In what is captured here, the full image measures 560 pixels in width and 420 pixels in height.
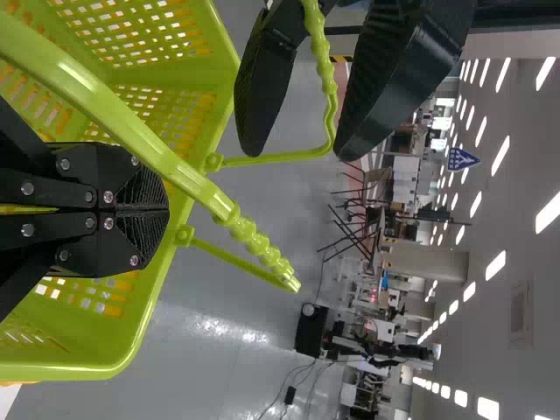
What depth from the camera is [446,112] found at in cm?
945.2

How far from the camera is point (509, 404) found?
4547 mm

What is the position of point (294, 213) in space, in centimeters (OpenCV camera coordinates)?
(10.7, 6.1, 350.9)

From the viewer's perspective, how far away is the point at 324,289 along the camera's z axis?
516.1cm

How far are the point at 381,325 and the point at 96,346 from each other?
9.176 m

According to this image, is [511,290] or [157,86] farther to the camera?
[511,290]

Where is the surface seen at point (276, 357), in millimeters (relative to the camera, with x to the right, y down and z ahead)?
(-73, 1569, 3597)

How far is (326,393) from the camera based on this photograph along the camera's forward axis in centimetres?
664.7

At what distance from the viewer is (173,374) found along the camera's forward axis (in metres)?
1.938

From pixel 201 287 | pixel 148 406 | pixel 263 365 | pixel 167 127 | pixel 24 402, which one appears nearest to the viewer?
pixel 167 127

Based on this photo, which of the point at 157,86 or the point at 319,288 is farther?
the point at 319,288

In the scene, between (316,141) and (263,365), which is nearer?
(263,365)

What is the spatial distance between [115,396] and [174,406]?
552mm

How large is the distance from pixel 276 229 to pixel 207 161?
277.1cm

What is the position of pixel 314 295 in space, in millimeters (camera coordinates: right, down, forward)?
(415, 1188, 4679)

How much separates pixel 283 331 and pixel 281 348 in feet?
0.610

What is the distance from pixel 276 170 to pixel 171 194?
2595 millimetres

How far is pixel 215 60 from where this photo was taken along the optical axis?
391 mm

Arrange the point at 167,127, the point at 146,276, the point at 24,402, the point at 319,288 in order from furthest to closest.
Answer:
the point at 319,288, the point at 24,402, the point at 167,127, the point at 146,276

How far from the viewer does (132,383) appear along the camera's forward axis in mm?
1635

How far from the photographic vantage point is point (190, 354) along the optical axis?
2073 millimetres

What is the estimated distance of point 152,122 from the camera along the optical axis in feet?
1.306

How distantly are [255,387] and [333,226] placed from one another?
2.693 m
